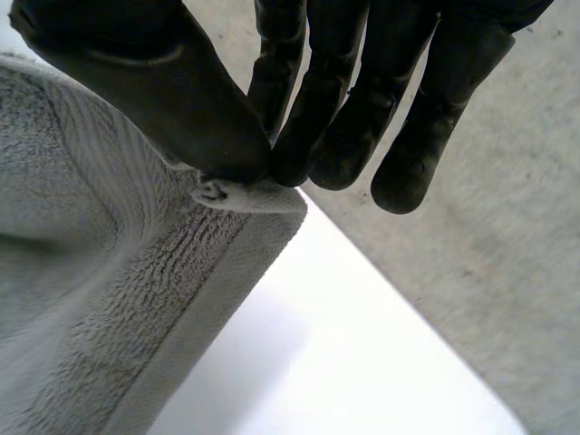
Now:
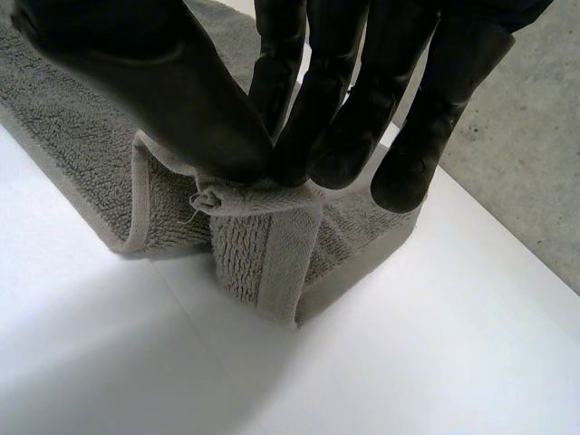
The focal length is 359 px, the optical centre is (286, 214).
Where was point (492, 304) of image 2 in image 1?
[356, 375]
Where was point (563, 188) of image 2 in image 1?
[435, 252]
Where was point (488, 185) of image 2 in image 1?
[376, 245]
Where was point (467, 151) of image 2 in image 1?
[358, 213]
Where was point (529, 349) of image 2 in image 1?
[383, 419]
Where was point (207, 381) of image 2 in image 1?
out of view
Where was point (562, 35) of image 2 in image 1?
hidden
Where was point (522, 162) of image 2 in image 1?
[402, 227]
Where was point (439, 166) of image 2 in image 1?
[335, 225]
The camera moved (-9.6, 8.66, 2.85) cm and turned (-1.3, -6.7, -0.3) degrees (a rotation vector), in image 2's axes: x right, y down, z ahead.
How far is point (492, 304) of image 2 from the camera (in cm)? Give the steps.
Same point in image 1: (356, 375)
Lens distortion: small
With the camera's turn undone = (356, 375) rotated by (1.3, 6.7, 0.3) degrees = (399, 370)
Parallax in x = 399 − 492 = -93 px
Pixels from centre = 399 − 286 = 113 px
Depth = (focal length × move right − pixels from centre × move ahead) ÷ parallax = (359 × (-9.6) − 113 × 2.85) ÷ (-93) = (-3446.4 − 322.05) ÷ (-93) = -3768.45 ÷ (-93) = 40.5 cm
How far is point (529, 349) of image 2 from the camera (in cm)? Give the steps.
Same point in image 1: (383, 419)
Lens distortion: small
With the camera's turn undone = (383, 419) rotated by (1.3, 6.7, 0.3) degrees = (427, 417)
Parallax in x = 427 − 529 = -102 px
Pixels from centre = 427 − 286 = 141 px
Depth = (focal length × move right − pixels from centre × move ahead) ÷ parallax = (359 × (-9.6) − 141 × 2.85) ÷ (-102) = (-3446.4 − 401.85) ÷ (-102) = -3848.25 ÷ (-102) = 37.7 cm
